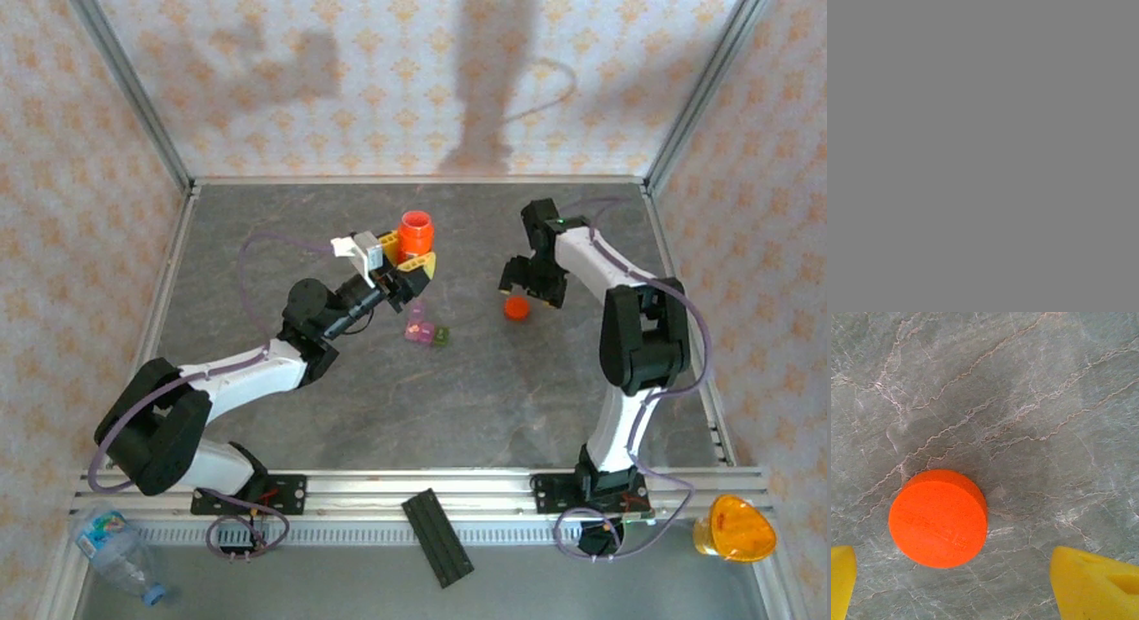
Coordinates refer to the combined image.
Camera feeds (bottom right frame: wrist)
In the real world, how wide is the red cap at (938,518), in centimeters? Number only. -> 4.9
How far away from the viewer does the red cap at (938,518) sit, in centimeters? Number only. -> 12.4
